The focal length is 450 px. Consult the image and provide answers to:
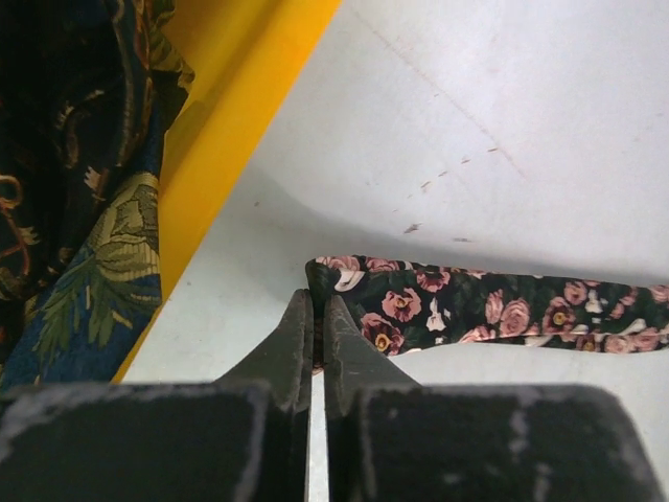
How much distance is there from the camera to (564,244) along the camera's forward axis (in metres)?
0.259

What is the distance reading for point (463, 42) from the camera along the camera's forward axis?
0.671 ft

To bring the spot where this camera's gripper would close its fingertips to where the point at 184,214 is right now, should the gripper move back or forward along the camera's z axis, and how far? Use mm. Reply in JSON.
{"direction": "back", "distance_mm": 57}

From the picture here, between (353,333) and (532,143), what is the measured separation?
7.05 inches

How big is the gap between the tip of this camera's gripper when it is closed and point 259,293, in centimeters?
3.2

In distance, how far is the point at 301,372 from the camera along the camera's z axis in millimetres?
84

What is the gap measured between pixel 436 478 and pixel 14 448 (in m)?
0.030

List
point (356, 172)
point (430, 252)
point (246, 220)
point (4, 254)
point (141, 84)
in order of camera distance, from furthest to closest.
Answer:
point (430, 252) → point (356, 172) → point (246, 220) → point (4, 254) → point (141, 84)

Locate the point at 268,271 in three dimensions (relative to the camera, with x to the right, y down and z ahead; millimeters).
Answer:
(-25, 8, 171)

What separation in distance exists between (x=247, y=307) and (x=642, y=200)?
27.0 cm

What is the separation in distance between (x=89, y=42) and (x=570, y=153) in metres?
0.244

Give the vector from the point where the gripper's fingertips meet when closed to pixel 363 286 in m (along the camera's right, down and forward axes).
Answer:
(0.015, -0.005, 0.018)

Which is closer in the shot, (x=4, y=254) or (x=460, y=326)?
(x=4, y=254)

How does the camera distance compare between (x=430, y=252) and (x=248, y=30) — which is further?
(x=430, y=252)

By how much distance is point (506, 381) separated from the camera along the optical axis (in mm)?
249

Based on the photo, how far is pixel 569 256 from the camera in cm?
26.2

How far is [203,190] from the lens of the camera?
0.094 metres

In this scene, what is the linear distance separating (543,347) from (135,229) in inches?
9.35

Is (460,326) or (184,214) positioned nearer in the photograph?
(184,214)

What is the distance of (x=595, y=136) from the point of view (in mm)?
261

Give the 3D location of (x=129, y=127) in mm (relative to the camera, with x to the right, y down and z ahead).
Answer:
(-36, -21, 77)

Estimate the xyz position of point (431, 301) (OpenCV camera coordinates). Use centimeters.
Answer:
(4.0, 2.1, 18.8)

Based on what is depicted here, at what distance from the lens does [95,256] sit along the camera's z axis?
0.083 metres

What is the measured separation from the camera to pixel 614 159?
0.273m

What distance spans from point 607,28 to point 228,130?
25.9 cm

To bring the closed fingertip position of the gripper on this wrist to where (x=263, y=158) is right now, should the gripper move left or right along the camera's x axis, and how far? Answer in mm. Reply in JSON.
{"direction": "left", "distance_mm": 21}

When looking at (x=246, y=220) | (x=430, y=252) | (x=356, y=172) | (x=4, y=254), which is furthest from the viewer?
(x=430, y=252)
